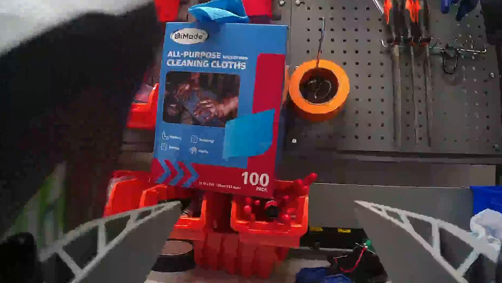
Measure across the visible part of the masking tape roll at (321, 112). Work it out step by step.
Actual span ≈ 12.0 cm
Edge pixels: (308, 61), (331, 118)
Span in pixels = √((331 - 308)² + (118 - 61)²) = 61 px
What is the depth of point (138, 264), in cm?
8.0
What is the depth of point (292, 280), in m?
0.419
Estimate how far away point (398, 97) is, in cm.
48.4
